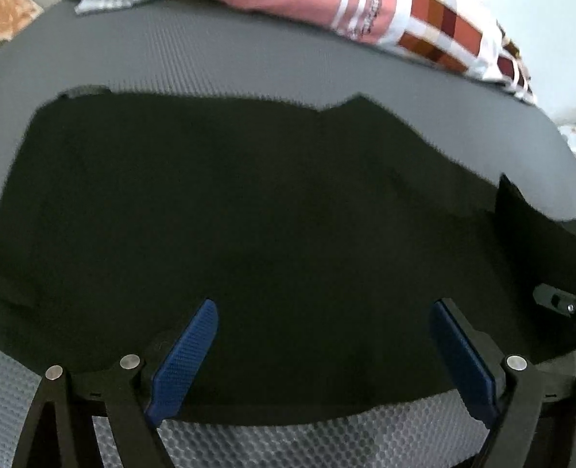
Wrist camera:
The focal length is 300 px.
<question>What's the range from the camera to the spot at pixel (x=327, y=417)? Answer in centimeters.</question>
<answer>Close to 13.7 centimeters.</answer>
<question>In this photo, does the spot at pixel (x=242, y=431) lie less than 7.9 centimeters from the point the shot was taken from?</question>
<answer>No</answer>
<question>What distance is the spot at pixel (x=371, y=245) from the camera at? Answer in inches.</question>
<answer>It's 7.5 inches away.</answer>
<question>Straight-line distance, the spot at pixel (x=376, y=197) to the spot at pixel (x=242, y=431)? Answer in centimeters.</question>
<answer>About 17.7 centimeters apart.</answer>
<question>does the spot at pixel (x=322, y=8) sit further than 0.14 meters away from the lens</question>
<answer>Yes</answer>
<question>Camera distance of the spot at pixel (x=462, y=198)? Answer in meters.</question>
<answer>Somewhere near 0.239 meters.</answer>
